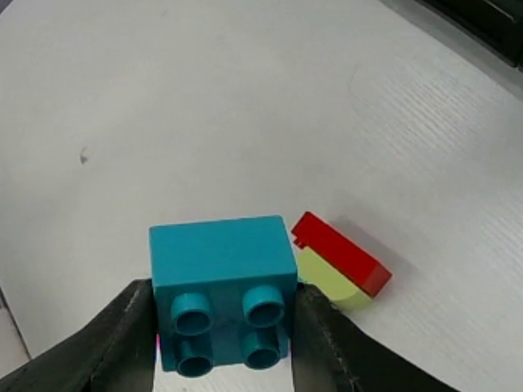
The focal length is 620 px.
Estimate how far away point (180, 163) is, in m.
0.526
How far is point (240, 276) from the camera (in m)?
0.132
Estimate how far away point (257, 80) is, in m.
0.518
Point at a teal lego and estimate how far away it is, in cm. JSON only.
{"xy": [223, 275], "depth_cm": 13.3}
